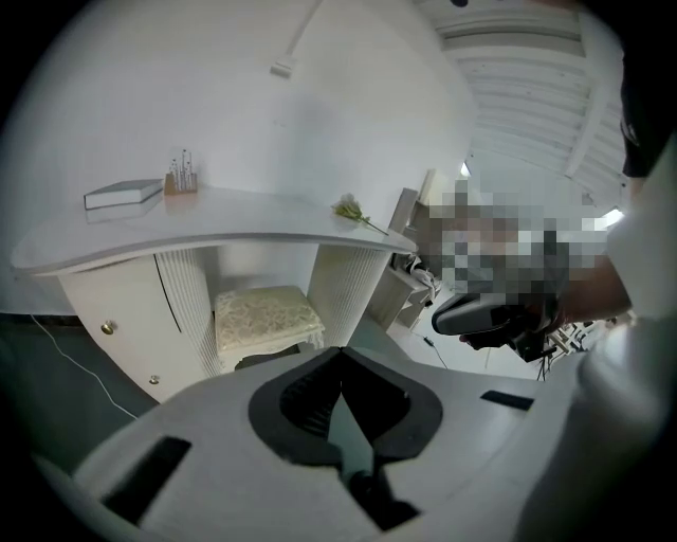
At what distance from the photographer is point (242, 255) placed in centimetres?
74.7

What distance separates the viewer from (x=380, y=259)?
54.9 cm

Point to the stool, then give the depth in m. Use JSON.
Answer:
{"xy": [267, 314], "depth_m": 0.503}

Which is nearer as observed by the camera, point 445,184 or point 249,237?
point 249,237

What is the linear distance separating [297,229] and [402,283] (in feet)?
3.451

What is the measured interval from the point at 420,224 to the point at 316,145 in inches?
42.02

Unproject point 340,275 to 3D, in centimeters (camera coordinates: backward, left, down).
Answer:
(-55.5, -0.3, 2.1)

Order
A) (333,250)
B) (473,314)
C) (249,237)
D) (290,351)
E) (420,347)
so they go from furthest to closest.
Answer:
(420,347), (290,351), (333,250), (249,237), (473,314)

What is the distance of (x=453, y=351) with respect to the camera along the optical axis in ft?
5.085

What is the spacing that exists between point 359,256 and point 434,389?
0.474 metres

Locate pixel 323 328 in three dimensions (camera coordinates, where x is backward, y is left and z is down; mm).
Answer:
(-579, 60, 222)

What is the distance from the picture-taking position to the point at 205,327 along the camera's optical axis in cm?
39.3

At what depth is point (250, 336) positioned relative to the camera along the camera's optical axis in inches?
16.49

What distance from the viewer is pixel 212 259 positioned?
2.182ft

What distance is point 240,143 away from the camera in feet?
1.585

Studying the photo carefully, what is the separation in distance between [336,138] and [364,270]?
681 mm

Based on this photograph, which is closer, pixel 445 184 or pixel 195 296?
pixel 195 296

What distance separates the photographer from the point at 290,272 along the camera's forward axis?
0.965 m
